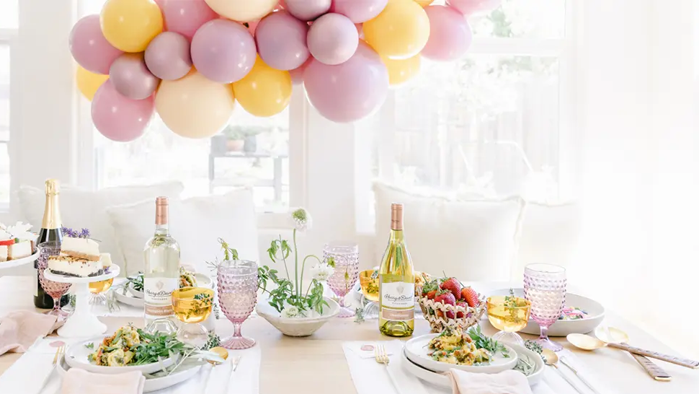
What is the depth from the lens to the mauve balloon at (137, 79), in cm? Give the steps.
Opposite edges: (119, 56), (147, 97)
Actual span across the line of sight: about 15.6 cm
Span in the image = sqrt((147 - 119)^2 + (97 - 56)^2) = 50 px
Focal length: about 760 px
Depth = focal length * actual span / span in the image = 760 * 15.6 / 50 = 237.1 cm
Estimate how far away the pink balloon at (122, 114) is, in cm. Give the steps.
Opposite edges: (91, 101), (149, 124)
Actual span across the line of sight: about 20.2 cm
Span in the image = sqrt((149 - 91)^2 + (124 - 101)^2) = 62 px
Depth = focal length * actual span / span in the image = 760 * 20.2 / 62 = 247.6 cm
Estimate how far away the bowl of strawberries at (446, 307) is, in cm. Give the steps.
Opposite edges: (419, 305), (484, 305)
Actual span across the line of sight: about 13.3 cm
Span in the image = 484 - 419 = 65 px
Depth = focal length * actual span / span in the image = 760 * 13.3 / 65 = 155.5 cm
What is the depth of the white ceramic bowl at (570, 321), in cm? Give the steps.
Opposite edges: (486, 296), (602, 306)
Actual span across the line of sight: about 24.5 cm
Span in the image = sqrt((602 - 486)^2 + (306 - 296)^2) = 116 px
Depth = focal length * actual span / span in the image = 760 * 24.5 / 116 = 160.5 cm
